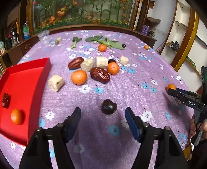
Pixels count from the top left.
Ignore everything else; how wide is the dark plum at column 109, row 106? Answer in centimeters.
Approx. 2.7 cm.

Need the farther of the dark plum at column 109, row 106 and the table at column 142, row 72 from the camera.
The table.

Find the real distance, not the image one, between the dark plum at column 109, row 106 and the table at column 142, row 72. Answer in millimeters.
Approx. 186 mm.

